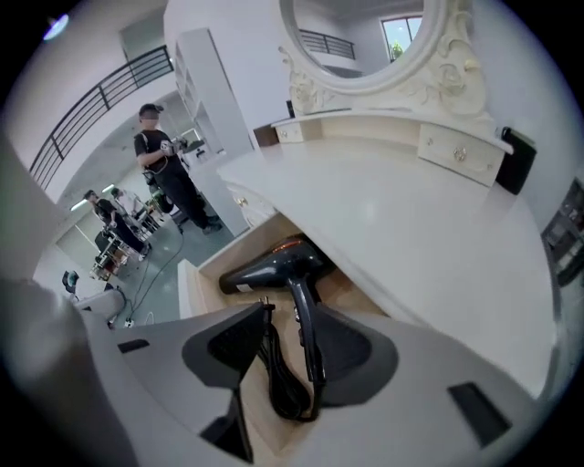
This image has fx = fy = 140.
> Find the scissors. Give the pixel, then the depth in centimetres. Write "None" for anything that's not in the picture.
None
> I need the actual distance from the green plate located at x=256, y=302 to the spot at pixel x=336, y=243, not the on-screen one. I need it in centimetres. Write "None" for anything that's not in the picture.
None
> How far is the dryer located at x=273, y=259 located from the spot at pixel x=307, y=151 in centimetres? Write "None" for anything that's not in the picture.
Around 33.5 cm
